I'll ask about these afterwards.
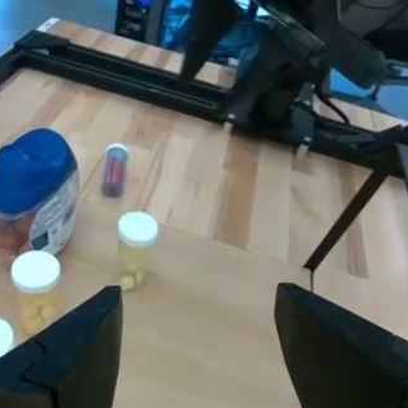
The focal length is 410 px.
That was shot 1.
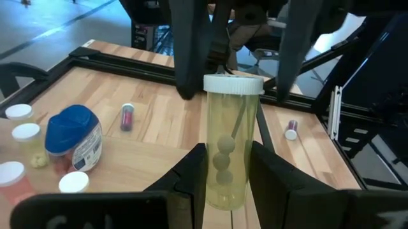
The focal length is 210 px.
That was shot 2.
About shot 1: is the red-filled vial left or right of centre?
left

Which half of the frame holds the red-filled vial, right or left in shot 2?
left

